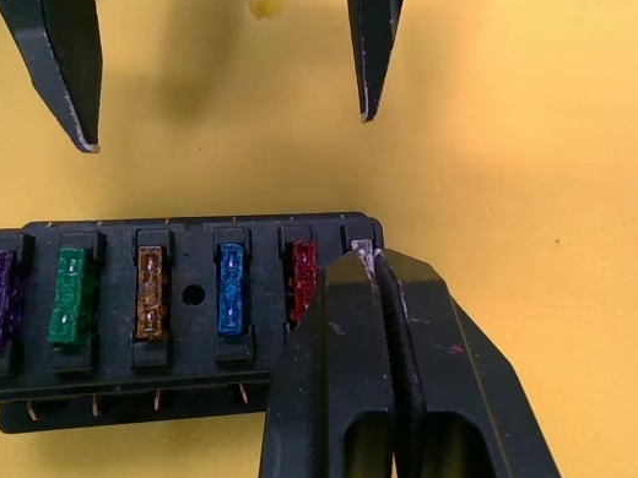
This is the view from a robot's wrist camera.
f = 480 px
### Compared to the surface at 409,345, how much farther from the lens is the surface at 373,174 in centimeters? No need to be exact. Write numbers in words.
Seven centimetres.

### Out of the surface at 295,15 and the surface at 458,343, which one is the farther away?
The surface at 295,15.

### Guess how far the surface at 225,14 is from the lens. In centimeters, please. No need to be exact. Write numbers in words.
Sixteen centimetres.

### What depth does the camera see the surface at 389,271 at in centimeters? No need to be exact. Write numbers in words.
Nine centimetres.

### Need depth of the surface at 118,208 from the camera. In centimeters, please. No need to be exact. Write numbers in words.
Fourteen centimetres.

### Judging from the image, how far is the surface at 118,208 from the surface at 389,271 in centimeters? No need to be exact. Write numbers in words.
Nine centimetres.

